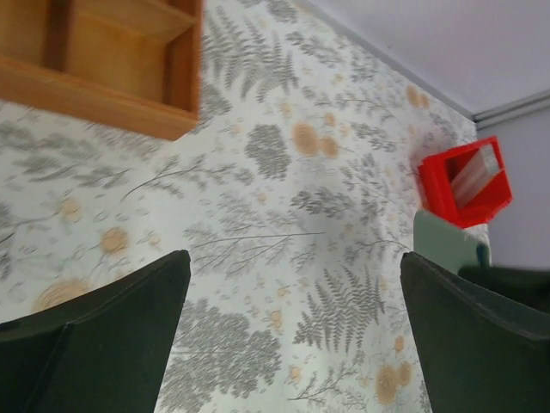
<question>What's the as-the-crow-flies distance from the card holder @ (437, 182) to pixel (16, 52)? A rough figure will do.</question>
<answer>51 centimetres</answer>
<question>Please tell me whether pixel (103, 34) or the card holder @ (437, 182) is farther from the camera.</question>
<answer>the card holder @ (437, 182)</answer>
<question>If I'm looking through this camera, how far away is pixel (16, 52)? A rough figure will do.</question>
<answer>26 centimetres</answer>
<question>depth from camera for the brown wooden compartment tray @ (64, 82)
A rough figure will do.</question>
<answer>24 centimetres</answer>
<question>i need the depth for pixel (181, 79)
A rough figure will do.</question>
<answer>31 centimetres</answer>
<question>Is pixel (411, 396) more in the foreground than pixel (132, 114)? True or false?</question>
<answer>false</answer>
